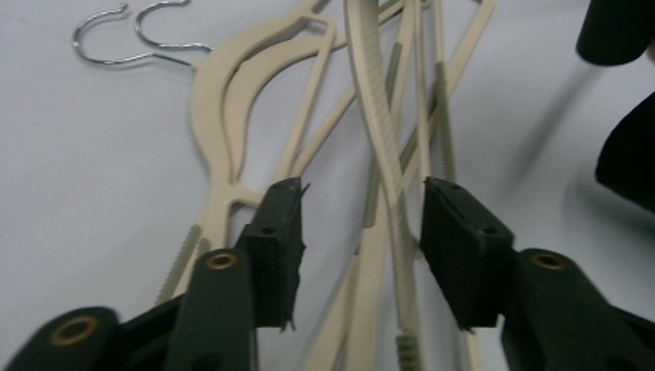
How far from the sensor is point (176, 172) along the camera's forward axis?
17.4cm

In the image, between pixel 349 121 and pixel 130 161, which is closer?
pixel 130 161

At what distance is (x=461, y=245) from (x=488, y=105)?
0.192m

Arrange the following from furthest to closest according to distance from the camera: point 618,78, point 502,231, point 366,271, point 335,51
point 618,78, point 335,51, point 366,271, point 502,231

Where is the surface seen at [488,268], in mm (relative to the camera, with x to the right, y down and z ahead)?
(35, 18, 73)

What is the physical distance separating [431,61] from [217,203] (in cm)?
18.7

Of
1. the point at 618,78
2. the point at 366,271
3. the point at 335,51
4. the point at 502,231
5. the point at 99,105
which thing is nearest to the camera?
the point at 502,231

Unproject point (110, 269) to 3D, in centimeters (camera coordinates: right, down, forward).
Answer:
(-9.6, 3.7, 14.6)

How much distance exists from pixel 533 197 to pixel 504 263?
0.159 metres

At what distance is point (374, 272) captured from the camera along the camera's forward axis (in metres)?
0.163

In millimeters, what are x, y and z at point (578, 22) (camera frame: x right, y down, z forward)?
(234, -152, 311)

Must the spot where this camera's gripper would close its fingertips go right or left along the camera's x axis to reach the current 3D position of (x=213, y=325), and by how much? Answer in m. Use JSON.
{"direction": "left", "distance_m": 0.028}

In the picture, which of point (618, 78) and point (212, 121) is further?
point (618, 78)

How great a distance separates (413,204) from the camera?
0.616 feet

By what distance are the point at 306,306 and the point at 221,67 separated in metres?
0.154

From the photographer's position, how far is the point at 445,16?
281mm

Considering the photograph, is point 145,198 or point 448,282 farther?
point 145,198

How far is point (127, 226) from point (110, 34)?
0.443 ft

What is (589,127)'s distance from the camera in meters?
0.243

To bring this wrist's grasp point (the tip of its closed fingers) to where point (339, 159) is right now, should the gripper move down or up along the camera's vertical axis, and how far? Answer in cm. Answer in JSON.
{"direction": "up", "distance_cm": 2.2}

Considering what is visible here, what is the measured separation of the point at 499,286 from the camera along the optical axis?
7.4 cm

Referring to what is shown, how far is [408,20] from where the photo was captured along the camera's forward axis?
0.269 m

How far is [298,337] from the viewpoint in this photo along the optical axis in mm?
146

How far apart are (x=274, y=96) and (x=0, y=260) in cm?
15.2

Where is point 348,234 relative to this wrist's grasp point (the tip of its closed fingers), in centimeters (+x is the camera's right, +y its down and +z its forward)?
(0.1, 1.8, 6.0)

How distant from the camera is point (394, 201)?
9.3cm

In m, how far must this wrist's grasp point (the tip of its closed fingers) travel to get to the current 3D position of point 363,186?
0.076
